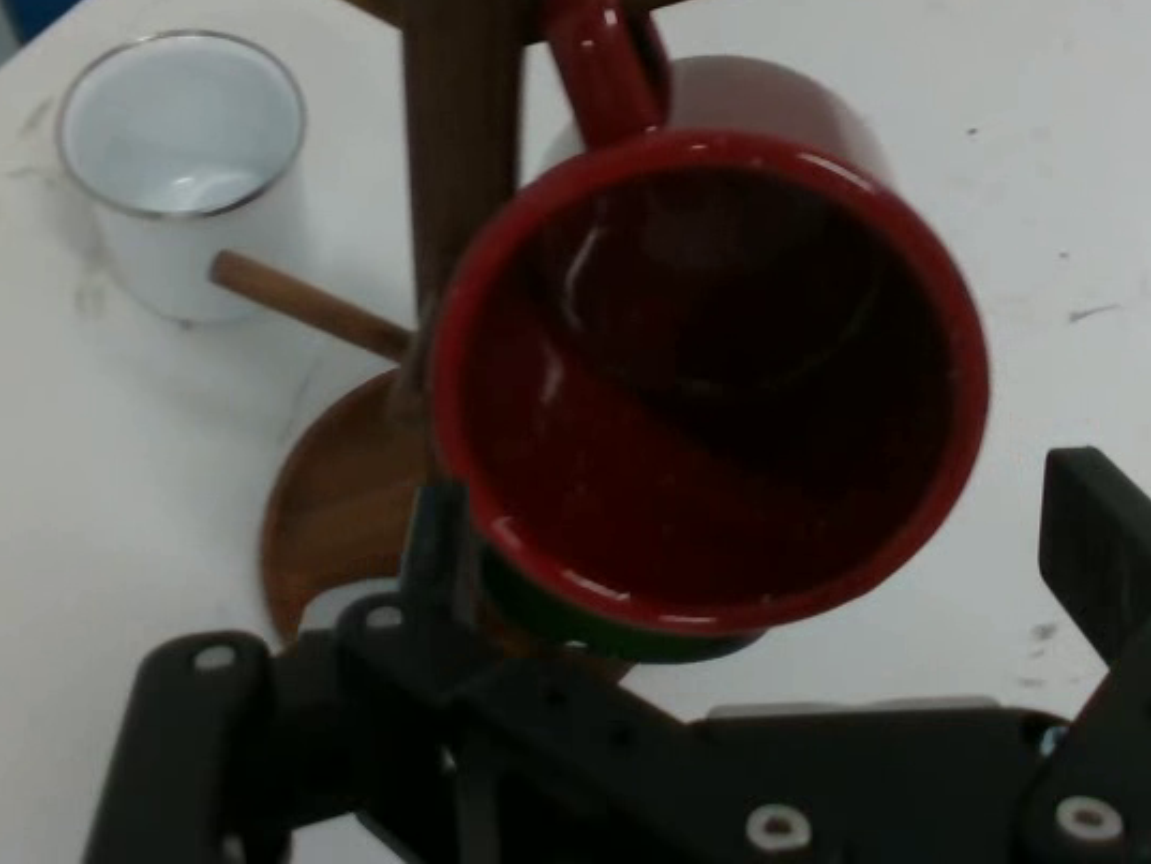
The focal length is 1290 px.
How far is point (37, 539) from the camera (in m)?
0.45
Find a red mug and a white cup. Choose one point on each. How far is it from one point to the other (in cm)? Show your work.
Red mug: pixel (712, 376), depth ~ 30.3 cm
White cup: pixel (183, 125), depth ~ 48.9 cm
Difference in the image plane ~ 19.6 cm
Depth difference = 48.9 - 30.3 = 18.6 cm
Distance = sqrt(difference in the image plane**2 + depth difference**2) = sqrt(19.6**2 + 18.6**2) = 27.0 cm
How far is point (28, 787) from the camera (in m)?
0.41
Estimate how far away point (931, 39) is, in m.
0.60
